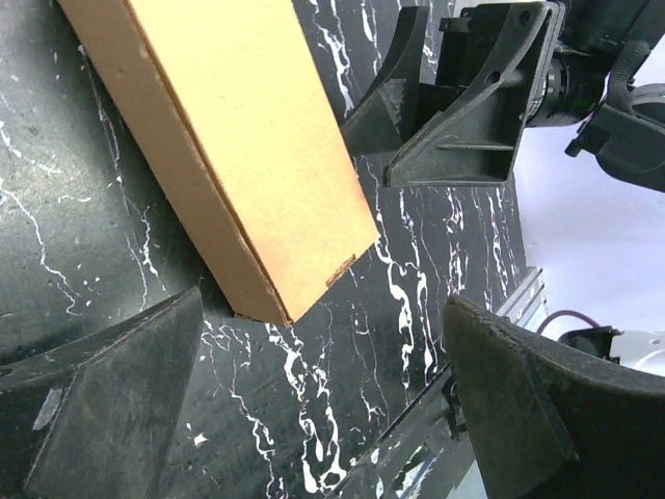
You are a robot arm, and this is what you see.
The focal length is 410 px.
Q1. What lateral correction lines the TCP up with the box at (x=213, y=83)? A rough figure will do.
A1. 47 mm to the left

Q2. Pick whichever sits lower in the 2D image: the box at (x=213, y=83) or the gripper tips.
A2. the gripper tips

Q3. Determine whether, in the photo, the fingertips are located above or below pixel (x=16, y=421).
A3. above

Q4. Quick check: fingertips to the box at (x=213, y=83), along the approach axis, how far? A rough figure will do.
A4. ~85 mm

